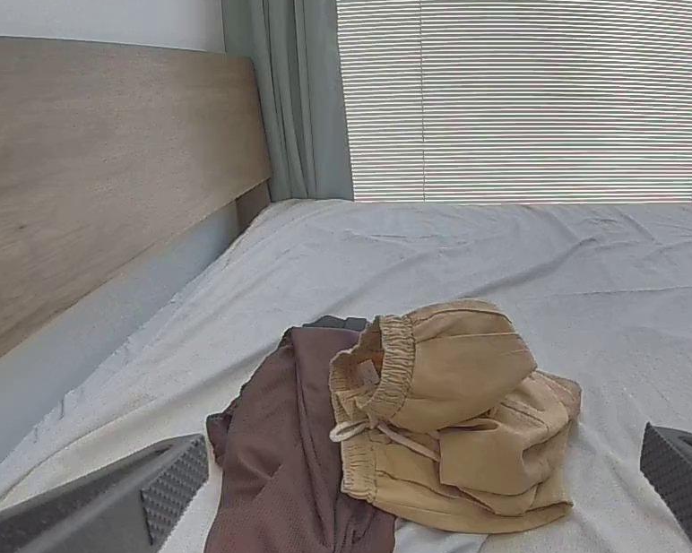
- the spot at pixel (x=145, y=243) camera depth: 0.863 m
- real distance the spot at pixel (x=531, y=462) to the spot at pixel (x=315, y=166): 1.221 m
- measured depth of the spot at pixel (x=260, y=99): 1.422 m
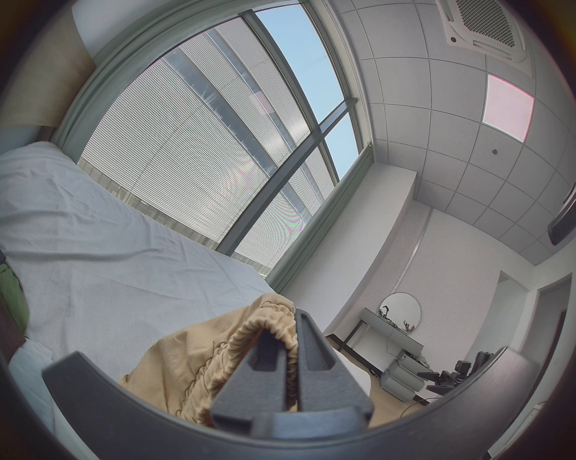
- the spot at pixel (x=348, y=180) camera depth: 2.112 m
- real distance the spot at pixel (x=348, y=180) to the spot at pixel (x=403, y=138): 1.083 m
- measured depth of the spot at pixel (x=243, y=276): 1.178 m
